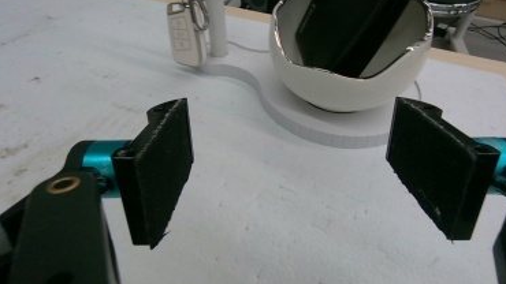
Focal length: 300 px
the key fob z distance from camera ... 0.303 meters.
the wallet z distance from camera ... 0.218 meters.
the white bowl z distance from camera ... 0.221 meters.
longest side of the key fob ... 0.062 meters.
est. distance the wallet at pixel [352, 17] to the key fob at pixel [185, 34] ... 0.169 meters.
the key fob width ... 0.034 meters.
